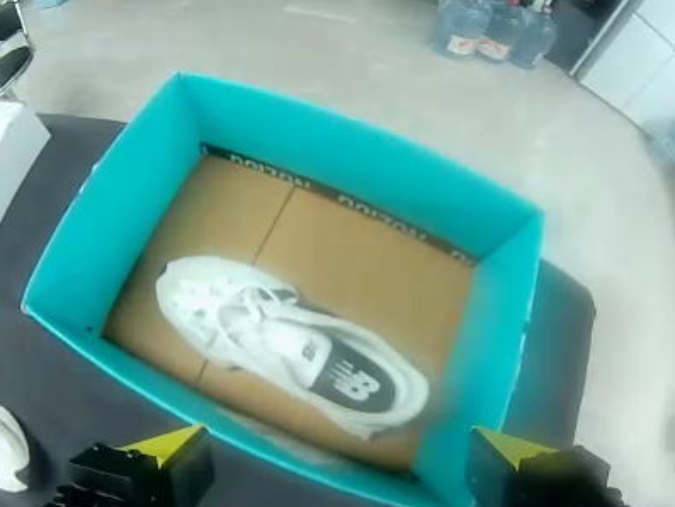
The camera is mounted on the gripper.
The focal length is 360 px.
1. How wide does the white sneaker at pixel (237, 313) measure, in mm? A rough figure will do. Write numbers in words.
Seventy-four millimetres.
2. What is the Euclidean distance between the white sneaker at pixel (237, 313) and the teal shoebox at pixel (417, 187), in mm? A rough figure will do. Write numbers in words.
Two hundred seventeen millimetres.
